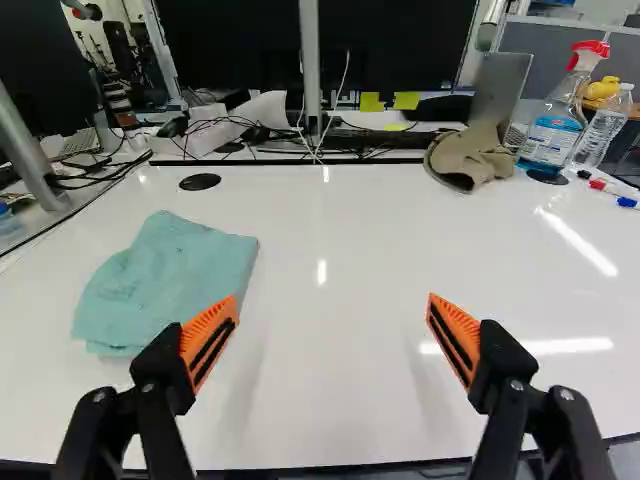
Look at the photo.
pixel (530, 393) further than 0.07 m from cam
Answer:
yes
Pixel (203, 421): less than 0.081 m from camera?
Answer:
no
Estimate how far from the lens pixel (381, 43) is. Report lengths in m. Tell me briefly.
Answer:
The distance from the camera to pixel (381, 43) is 0.593 m.
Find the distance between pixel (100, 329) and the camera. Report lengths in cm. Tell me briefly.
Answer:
Pixel (100, 329) has a depth from the camera of 22.3 cm.
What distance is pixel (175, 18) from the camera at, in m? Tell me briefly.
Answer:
The camera sees pixel (175, 18) at a depth of 0.543 m.
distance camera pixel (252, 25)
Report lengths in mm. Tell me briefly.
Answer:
The depth of pixel (252, 25) is 554 mm.
